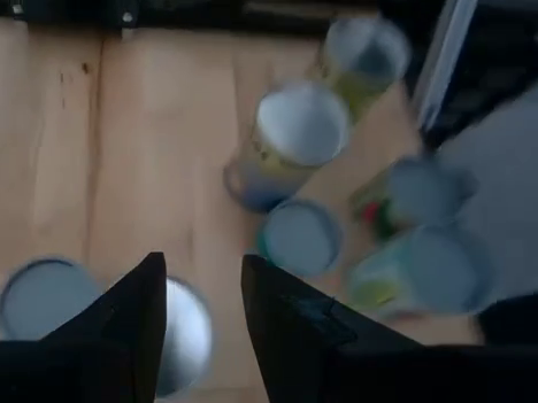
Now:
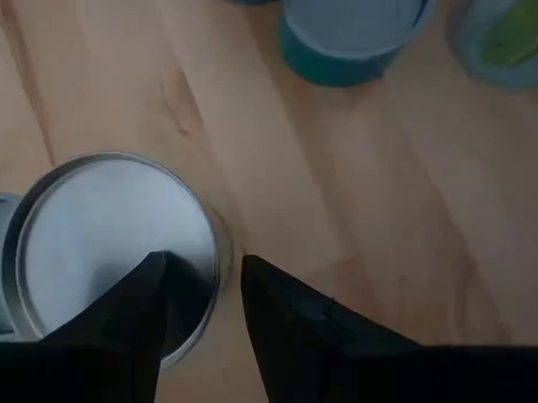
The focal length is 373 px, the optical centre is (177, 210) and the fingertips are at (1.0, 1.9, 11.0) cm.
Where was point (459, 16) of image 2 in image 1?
[348, 272]
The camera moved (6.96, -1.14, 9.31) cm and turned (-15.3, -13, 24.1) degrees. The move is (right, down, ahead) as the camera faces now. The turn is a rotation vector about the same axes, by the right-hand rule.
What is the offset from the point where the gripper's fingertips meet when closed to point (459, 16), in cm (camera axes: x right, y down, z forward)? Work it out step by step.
Match in image 1: (348, 272)
Lens distortion: small
Corrected for the turn = (348, 272) rotated by (15.3, 13, -24.1) degrees = (458, 68)
Parallax in y = 68 - 16 = 52 px
Pixels from centre = 68 - 210 = -142 px
Depth = (focal length * move down - pixels from centre * move ahead) / parallax = (373 * (-1.14) - (-142) * 9.31) / 52 = (-425.22 - (-1322.02)) / 52 = 896.8 / 52 = 17.2 cm
Right of the camera ~ 13.2 cm
Down from the camera ~ -9.1 cm
From the fingertips = (right, down, depth) - fingertips = (13.2, -9.1, 17.2) - (1.0, 1.9, 11.0) = (12.2, -11.0, 6.2) cm
Would closing now pinch that exact spot? no
